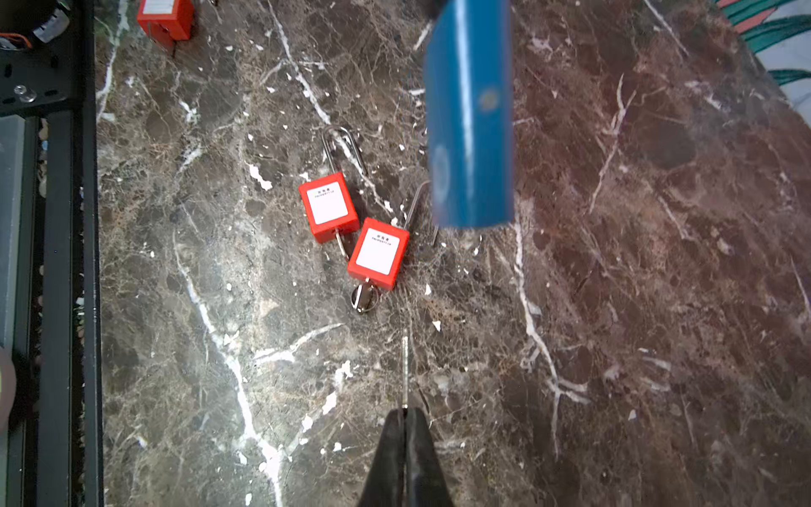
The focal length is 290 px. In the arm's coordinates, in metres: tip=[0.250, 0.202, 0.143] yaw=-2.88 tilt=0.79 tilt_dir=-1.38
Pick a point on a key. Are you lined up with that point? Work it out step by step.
Key: pixel (404, 373)
Spot straight below the gripper: (386, 388)
Offset right in the image ≈ 0.014 m
Offset up in the image ≈ 0.010 m
Image right, in the arm's axes = (cos(yaw), sin(yaw)) = (cos(-2.88), sin(-2.88)) = (-0.966, -0.259)
Image up, in the arm's axes = (-sin(yaw), cos(yaw)) = (0.259, -0.966)
Move = offset right · image right + offset up · image up = 0.014 · (-0.966, -0.259) + 0.010 · (0.259, -0.966) = (-0.011, -0.013) m
Goal = tip + move = (0.250, 0.202) + (-0.011, -0.013) = (0.239, 0.189) m
Length of the move = √((-0.011)² + (-0.013)²) = 0.017 m
Lined up (within 0.02 m)? 0.017 < 0.02, so yes
